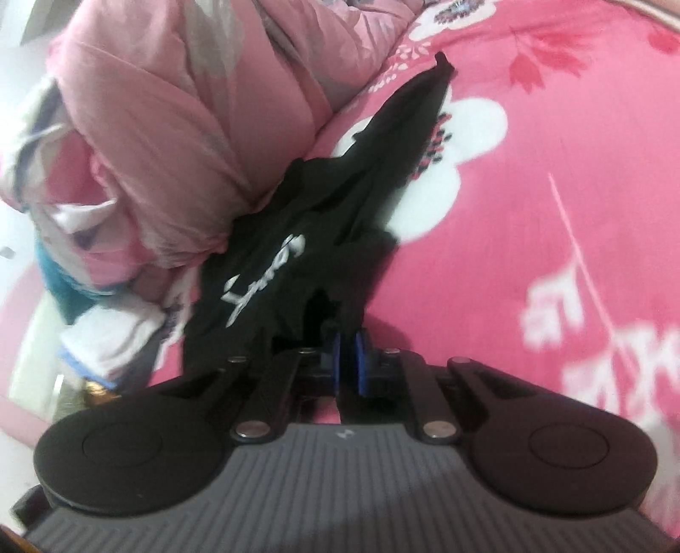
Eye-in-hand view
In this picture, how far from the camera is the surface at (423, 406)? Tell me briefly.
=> Its depth is about 6.5 cm.
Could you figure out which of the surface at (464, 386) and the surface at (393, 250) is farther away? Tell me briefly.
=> The surface at (393, 250) is further away.
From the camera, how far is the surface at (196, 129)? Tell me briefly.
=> The camera is 34.0 cm from the surface at (196, 129).
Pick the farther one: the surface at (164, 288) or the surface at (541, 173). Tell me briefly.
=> The surface at (164, 288) is further.
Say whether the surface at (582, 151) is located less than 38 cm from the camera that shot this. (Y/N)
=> Y
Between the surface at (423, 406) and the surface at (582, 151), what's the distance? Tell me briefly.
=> Straight line: 20.3 cm.
